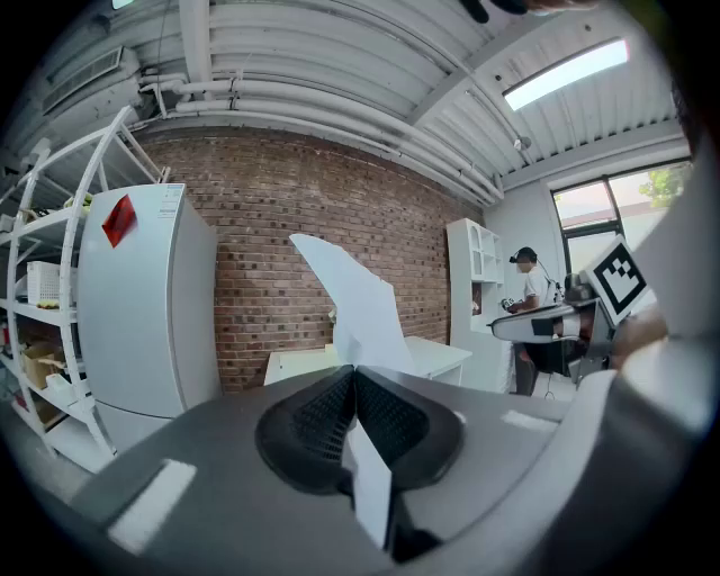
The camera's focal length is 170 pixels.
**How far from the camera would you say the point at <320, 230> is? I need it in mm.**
1214

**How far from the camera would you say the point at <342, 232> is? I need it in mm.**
1291

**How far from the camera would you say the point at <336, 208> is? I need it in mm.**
1279

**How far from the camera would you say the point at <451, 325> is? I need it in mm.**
1703

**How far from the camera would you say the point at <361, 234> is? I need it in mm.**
1362

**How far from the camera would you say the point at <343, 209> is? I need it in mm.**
1304

